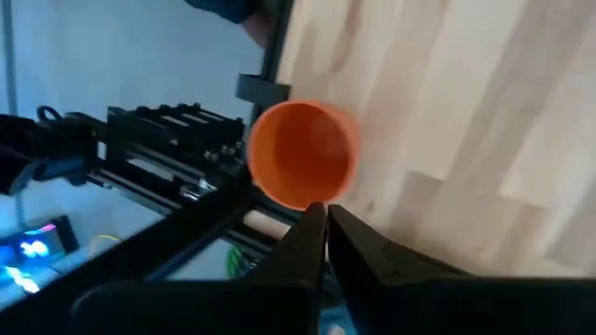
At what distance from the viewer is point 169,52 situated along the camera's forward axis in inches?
52.08

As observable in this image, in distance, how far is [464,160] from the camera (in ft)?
0.891

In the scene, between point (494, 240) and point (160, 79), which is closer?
point (494, 240)

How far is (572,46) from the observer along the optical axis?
0.226 m

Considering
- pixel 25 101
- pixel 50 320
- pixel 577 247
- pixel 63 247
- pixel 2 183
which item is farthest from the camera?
pixel 63 247

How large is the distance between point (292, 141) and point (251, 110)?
0.080 m

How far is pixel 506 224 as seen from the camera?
0.271 metres

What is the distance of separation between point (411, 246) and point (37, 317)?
0.295 metres

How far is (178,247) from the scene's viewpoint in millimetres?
228

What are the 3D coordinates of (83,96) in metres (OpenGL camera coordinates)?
(-1.138, 0.386, -1.579)

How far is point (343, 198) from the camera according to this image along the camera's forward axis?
325 mm

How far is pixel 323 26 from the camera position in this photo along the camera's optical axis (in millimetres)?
289

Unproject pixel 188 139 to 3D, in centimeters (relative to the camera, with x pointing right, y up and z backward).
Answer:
(-14.8, 4.0, -40.4)

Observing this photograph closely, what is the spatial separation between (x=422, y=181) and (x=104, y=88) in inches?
66.84

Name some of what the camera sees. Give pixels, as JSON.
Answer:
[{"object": "red bowl", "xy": [303, 154]}]

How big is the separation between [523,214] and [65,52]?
2.015 meters

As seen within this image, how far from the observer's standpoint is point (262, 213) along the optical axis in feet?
1.156

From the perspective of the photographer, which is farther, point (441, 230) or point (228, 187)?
point (228, 187)
